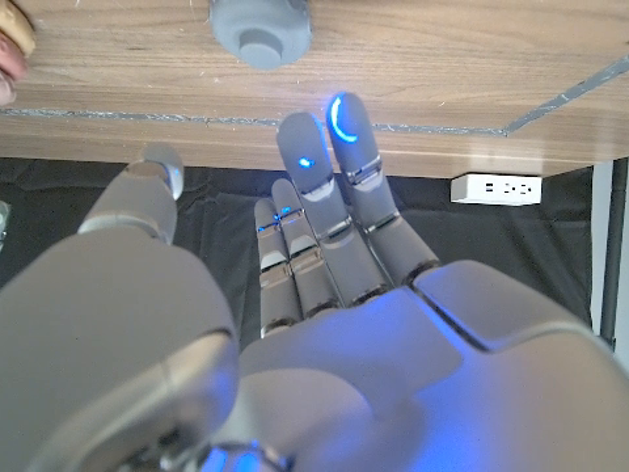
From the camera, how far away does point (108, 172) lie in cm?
62.0

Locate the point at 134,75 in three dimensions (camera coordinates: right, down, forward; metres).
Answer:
(-0.159, -0.130, 0.262)

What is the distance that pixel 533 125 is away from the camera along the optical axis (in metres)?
0.32

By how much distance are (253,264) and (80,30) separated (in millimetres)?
443

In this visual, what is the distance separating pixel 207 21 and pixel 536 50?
21.9cm

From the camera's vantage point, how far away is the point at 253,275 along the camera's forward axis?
1.986ft

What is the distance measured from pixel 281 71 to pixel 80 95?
226 millimetres

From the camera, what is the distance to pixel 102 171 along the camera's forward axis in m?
0.62

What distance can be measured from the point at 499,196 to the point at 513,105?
0.32m

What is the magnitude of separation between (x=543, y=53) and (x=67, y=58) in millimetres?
359

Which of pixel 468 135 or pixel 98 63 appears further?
pixel 468 135

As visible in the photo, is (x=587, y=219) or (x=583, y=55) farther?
(x=587, y=219)

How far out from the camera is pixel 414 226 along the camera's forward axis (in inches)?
23.99

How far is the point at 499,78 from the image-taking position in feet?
0.77

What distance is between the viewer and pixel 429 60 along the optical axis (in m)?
0.22

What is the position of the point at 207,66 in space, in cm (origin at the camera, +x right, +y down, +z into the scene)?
(-8.6, -12.6, 24.0)

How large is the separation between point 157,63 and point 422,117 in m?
0.25

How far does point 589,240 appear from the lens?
0.55 m

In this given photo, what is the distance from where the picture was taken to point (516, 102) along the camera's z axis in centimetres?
27.2

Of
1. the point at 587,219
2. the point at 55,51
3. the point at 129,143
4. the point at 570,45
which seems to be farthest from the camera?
the point at 587,219

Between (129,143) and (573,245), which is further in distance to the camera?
(573,245)

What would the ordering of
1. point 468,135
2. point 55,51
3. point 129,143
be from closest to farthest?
point 55,51 < point 468,135 < point 129,143

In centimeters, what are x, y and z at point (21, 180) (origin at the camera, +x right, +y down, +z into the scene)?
(-62.2, -10.8, 62.8)
